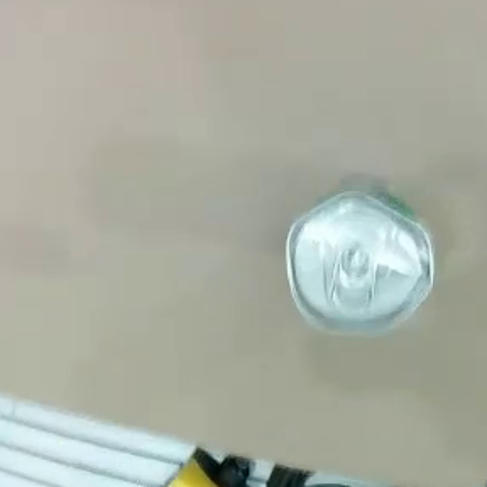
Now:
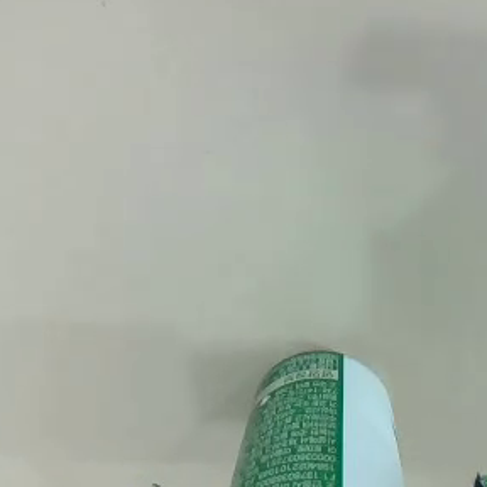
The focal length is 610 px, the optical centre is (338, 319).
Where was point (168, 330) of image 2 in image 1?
[280, 155]
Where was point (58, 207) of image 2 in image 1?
[226, 67]
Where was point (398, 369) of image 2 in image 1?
[423, 204]
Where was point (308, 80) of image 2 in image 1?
[394, 20]
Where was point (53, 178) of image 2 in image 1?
[227, 50]
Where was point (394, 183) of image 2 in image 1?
[436, 86]
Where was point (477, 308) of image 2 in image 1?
[478, 172]
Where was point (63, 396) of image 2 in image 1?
[193, 194]
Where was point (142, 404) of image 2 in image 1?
[249, 206]
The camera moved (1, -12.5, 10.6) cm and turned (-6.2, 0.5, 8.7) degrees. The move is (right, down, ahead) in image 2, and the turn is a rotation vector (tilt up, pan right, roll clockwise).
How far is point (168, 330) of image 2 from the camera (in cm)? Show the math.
In image 1: (280, 155)
Lens distortion: small
With the camera's turn undone = (280, 155) rotated by (6.2, -0.5, -8.7) degrees = (242, 94)
Parallax in y = 94 - 330 = -236 px
Pixels from centre = 94 - 319 = -225 px
Depth = (focal length * move down - pixels from centre * move ahead) / parallax = (610 * (-12.5) - (-225) * 10.6) / (-236) = (-7625 - (-2385)) / (-236) = -5240 / (-236) = 22.2 cm
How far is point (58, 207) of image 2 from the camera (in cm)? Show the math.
In image 1: (226, 67)
Lens distortion: too large to triangulate
Depth: about 20.0 cm
